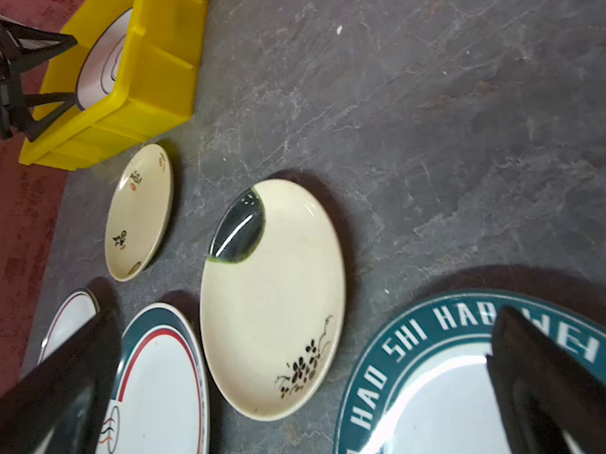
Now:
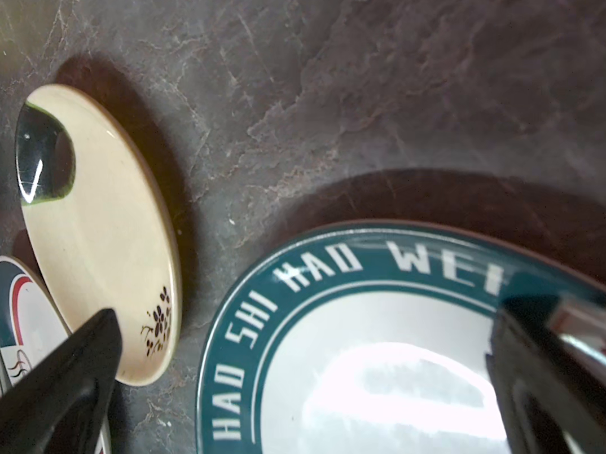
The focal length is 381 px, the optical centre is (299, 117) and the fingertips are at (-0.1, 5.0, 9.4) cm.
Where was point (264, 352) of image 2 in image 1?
[405, 370]
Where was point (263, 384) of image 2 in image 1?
[397, 394]
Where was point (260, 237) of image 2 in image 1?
[408, 303]
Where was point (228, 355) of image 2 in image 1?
[378, 363]
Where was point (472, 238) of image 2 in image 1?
[562, 309]
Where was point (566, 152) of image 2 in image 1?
out of view
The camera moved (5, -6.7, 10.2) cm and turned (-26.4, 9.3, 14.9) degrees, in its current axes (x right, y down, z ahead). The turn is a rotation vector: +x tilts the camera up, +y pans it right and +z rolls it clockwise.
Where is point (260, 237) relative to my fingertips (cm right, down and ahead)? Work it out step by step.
In image 1: (408, 303)
Lens distortion: small
Corrected for the turn = (408, 303) rotated by (26.4, -9.3, -14.9) degrees = (354, 91)
Parallax in y = 91 - 237 = -146 px
Pixels from centre = 91 - 117 = -26 px
Depth = (focal length · move down - pixels from centre · move ahead) / parallax = (381 · (-6.7) - (-26) · 10.2) / (-146) = (-2552.7 - (-265.2)) / (-146) = -2287.5 / (-146) = 15.7 cm
Right of the camera ≈ -1.6 cm
Down from the camera ≈ 4.6 cm
Offset = (right, down, depth) - fingertips = (-1.6, 4.6, 15.7) - (-0.1, 5.0, 9.4) = (-1.5, -0.4, 6.3) cm
Between the fingers? no
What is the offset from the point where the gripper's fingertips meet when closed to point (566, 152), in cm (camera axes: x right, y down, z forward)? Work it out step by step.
In image 1: out of view, so can't triangulate
Depth ≈ 8.6 cm
Right of the camera = (x - centre x) · depth / focal length = (566 - 299) · 8.6 / 381 = 6.0 cm
Down from the camera = (y - centre y) · depth / focal length = (152 - 117) · 8.6 / 381 = 0.8 cm
Offset = (right, down, depth) - fingertips = (6.0, 0.8, 8.6) - (-0.1, 5.0, 9.4) = (6.1, -4.2, -0.8) cm
Between the fingers? no
